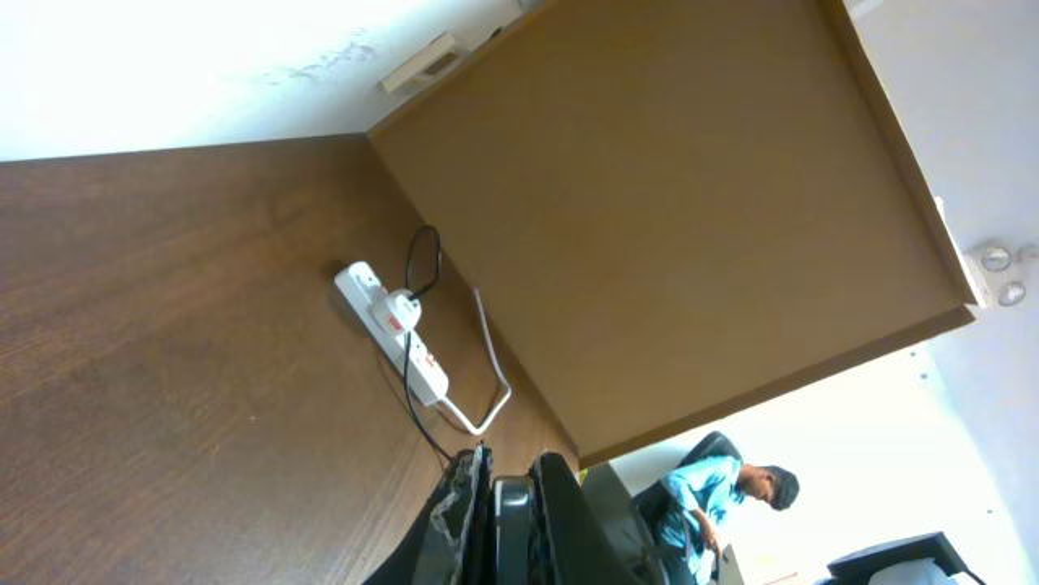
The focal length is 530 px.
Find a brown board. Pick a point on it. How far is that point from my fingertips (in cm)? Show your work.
Where the fingertips would meet: pixel (515, 480), depth ≈ 9.5 cm
Brown board: pixel (655, 168), depth ≈ 94.1 cm
Ahead = object depth - fingertip depth = 94.1 - 9.5 = 84.6 cm
Right of the fingertips ≈ 24.1 cm
Down from the fingertips ≈ -25.8 cm
Straight-line distance = √(ahead² + right² + down²) = √(84.6² + 24.1² + (-25.8)²) = 91.7 cm
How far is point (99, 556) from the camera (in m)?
0.298
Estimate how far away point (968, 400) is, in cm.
265.4
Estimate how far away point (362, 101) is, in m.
0.785
